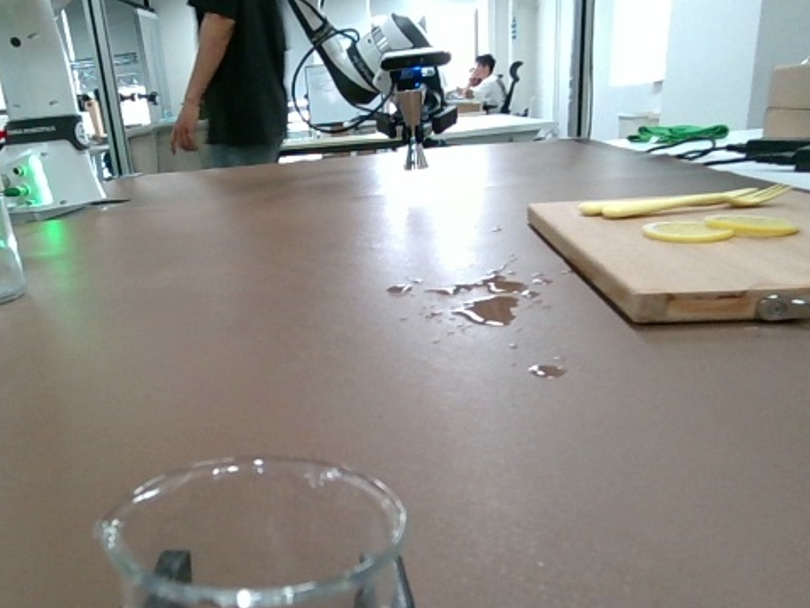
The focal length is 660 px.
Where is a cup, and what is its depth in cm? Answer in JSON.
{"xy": [258, 569], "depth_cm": 14.9}
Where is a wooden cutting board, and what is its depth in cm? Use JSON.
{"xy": [661, 281], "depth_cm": 35.5}
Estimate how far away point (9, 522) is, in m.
0.221
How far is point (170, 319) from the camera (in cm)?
43.4
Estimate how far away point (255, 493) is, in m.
0.150
